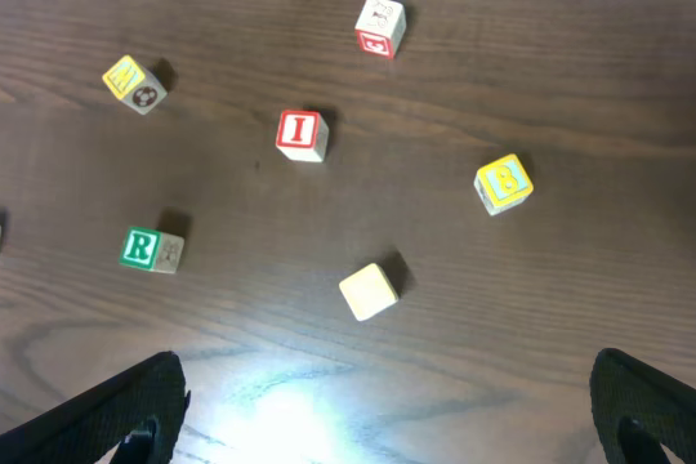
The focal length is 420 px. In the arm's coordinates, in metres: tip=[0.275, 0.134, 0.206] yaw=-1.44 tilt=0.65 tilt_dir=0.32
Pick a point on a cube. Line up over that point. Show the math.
Cube: pixel (366, 289)
Where the gripper would land: (424, 338)
Error right in the picture ~ -0.038 m
Error up in the picture ~ 0.034 m
Picture right, in the arm's axes = (cos(yaw), sin(yaw)) = (cos(-1.44), sin(-1.44)) = (0.130, -0.991)
Picture up, in the arm's axes = (-sin(yaw), cos(yaw)) = (0.991, 0.130)
Move = error right * picture right + error up * picture up = -0.038 * (0.130, -0.991) + 0.034 * (0.991, 0.130) = (0.029, 0.042) m
Target = tip + move = (0.275, 0.134) + (0.029, 0.042) = (0.304, 0.176) m
Distance to move = sqrt(0.029**2 + 0.042**2) = 0.051 m
Lined up already (within 0.02 m)? 0.051 >= 0.02, so no
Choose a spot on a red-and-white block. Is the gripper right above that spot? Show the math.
Red-and-white block: pixel (303, 128)
Where the gripper would land: (424, 338)
Error right in the picture ~ -0.087 m
Error up in the picture ~ 0.154 m
Picture right, in the arm's axes = (cos(yaw), sin(yaw)) = (cos(-1.44), sin(-1.44)) = (0.130, -0.991)
Picture up, in the arm's axes = (-sin(yaw), cos(yaw)) = (0.991, 0.130)
Move = error right * picture right + error up * picture up = -0.087 * (0.130, -0.991) + 0.154 * (0.991, 0.130) = (0.141, 0.106) m
Target = tip + move = (0.275, 0.134) + (0.141, 0.106) = (0.416, 0.240) m
Distance to move = sqrt(0.141**2 + 0.106**2) = 0.176 m
Lined up (within 0.02 m)? 0.176 >= 0.02, so no
